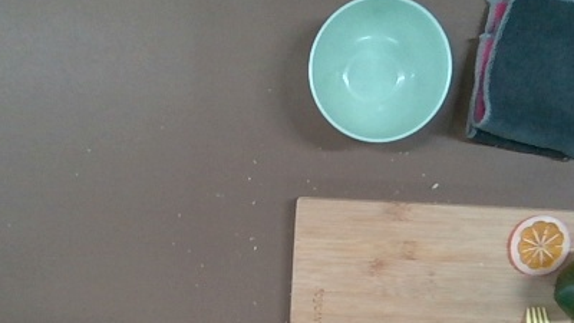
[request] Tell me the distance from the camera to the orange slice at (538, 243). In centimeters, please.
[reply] About 52.1 cm
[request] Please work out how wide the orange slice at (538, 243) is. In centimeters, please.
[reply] About 5.5 cm
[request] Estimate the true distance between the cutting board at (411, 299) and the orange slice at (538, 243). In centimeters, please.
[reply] About 13.0 cm
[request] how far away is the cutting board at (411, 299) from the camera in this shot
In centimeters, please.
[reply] About 54.0 cm
